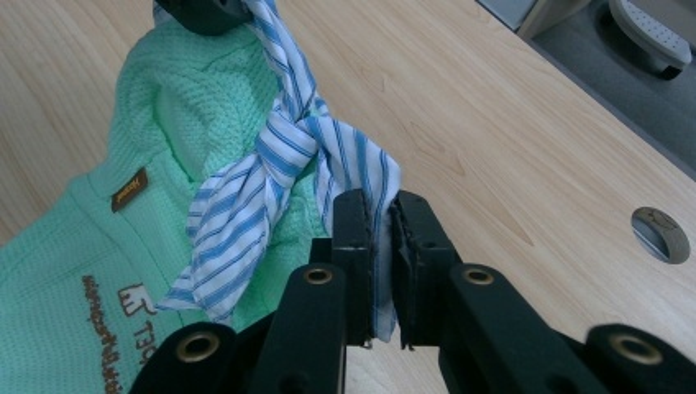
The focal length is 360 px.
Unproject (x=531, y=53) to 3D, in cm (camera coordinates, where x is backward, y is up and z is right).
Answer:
(-37.0, 14.9, 19.1)

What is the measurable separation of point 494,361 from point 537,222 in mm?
252

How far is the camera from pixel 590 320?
0.785 ft

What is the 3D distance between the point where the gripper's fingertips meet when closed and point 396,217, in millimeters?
28

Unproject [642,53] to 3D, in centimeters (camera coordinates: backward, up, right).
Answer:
(-139.0, 56.2, 115.8)

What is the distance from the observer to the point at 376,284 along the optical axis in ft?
0.29

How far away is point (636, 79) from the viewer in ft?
4.28

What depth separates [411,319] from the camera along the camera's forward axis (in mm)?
75

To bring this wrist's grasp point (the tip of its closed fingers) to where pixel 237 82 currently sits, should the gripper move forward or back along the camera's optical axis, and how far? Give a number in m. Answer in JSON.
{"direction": "forward", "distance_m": 0.028}

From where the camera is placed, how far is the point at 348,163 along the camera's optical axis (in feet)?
0.31

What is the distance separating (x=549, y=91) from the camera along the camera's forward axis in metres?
0.34

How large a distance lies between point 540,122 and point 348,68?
181 millimetres

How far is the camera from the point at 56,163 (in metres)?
0.23

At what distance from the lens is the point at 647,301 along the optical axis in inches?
10.00

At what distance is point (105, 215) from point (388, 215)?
0.636 feet

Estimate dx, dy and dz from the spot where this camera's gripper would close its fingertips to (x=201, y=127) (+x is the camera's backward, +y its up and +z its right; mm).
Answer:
(-33, 35, -69)

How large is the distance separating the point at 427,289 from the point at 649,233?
320 mm

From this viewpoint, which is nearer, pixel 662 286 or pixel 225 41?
pixel 225 41

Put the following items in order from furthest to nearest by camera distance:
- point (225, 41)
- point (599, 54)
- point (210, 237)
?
point (599, 54)
point (225, 41)
point (210, 237)

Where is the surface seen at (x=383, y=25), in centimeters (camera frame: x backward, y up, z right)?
(-35.0, 16.8, 3.5)

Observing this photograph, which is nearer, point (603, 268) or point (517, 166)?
point (603, 268)

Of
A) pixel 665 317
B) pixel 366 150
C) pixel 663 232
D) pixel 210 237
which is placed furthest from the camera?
pixel 663 232

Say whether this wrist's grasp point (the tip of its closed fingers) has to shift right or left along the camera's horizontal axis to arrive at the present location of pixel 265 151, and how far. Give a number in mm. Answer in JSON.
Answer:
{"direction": "left", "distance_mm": 33}

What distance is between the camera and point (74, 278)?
0.20 meters

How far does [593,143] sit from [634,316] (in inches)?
6.02

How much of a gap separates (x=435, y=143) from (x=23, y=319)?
28.3 centimetres

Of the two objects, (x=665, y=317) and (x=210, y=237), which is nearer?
(x=210, y=237)
